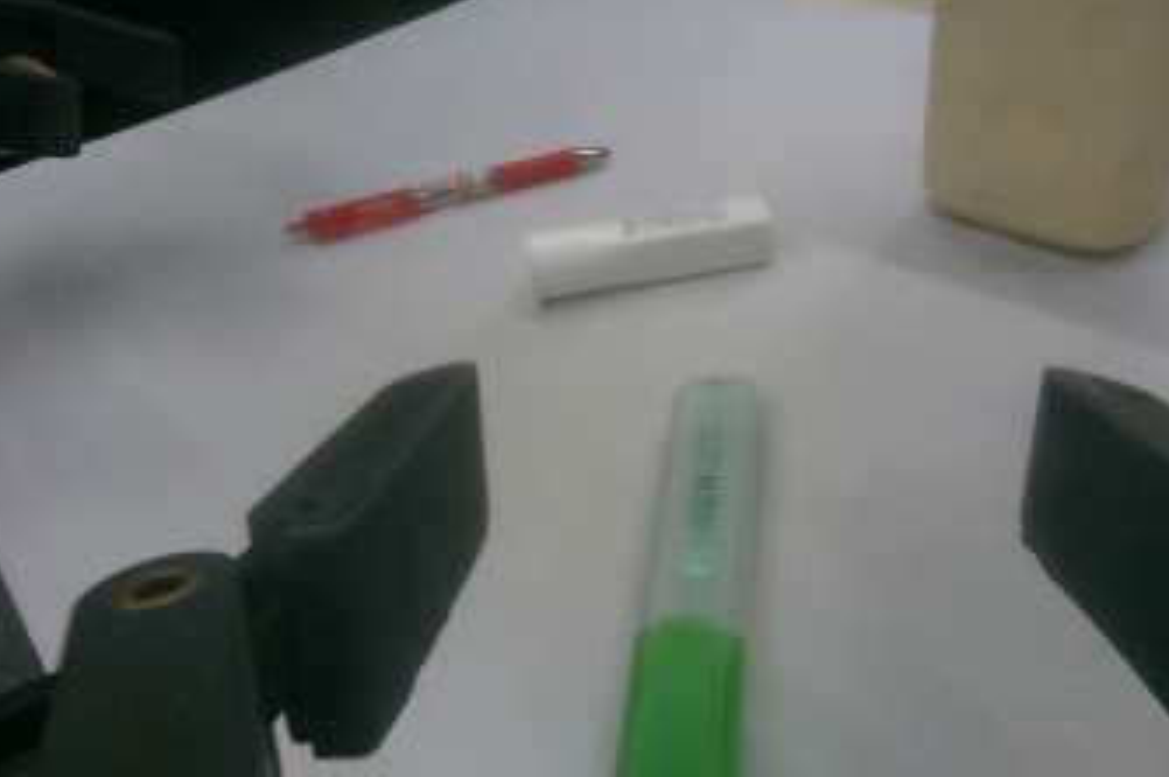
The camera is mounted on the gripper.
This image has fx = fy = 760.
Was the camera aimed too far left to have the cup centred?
yes

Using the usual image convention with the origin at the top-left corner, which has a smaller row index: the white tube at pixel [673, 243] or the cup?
the cup

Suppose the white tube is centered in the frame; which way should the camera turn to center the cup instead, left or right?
right

